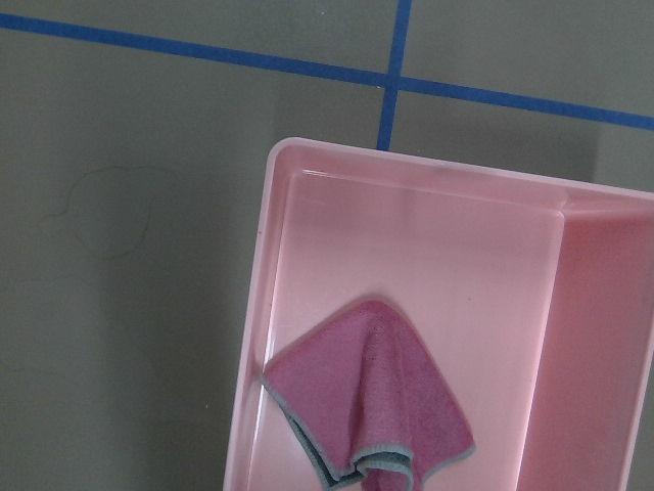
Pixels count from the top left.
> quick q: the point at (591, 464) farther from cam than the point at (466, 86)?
no
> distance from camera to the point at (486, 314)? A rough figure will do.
0.38 m
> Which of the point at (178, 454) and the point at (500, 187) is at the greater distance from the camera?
the point at (178, 454)
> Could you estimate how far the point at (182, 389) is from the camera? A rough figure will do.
0.37 m
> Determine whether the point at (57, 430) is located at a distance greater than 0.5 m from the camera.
no
